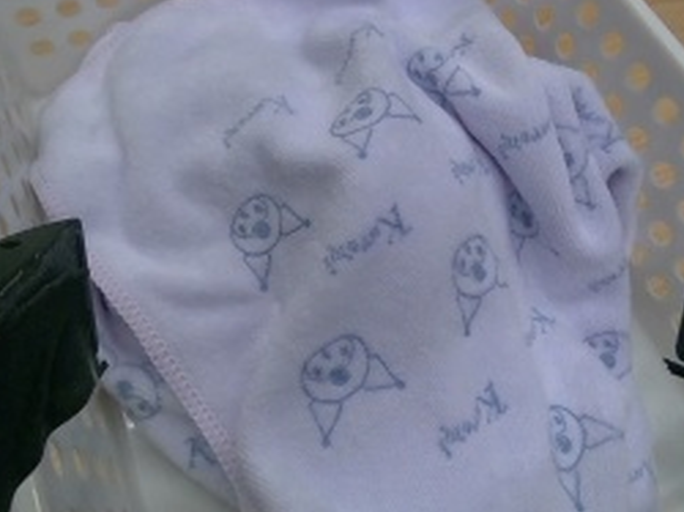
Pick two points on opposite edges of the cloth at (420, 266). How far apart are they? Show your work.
Physical size ≈ 16.6 cm
Edges: (185, 410), (624, 143)
Size in the image = sqrt((624 - 185)^2 + (410 - 143)^2) = 514 px
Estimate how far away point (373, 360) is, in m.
0.163
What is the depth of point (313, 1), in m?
0.240
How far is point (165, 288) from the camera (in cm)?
17.9
